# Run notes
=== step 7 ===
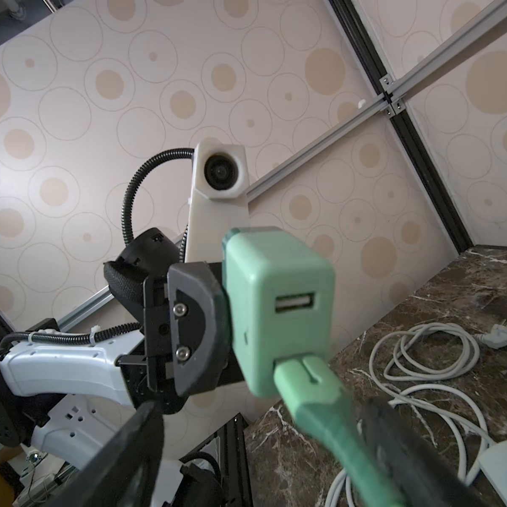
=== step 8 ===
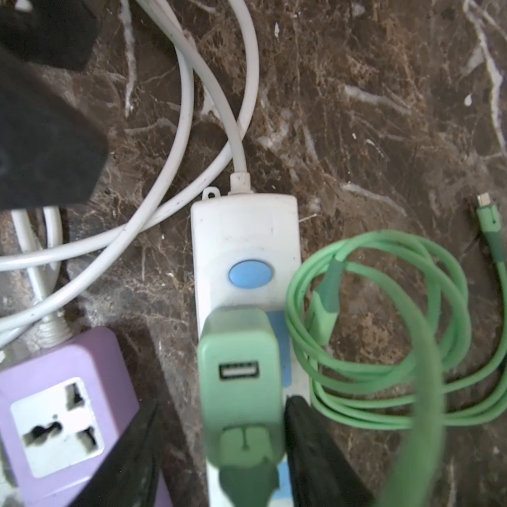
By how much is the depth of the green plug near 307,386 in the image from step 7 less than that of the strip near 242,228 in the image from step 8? 5.9 cm.
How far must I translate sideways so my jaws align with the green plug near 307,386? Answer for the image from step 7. Right by 1.2 cm.
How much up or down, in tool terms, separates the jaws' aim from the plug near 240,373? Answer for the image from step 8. Up by 1.6 cm.
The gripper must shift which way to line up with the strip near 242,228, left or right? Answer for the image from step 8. Right.
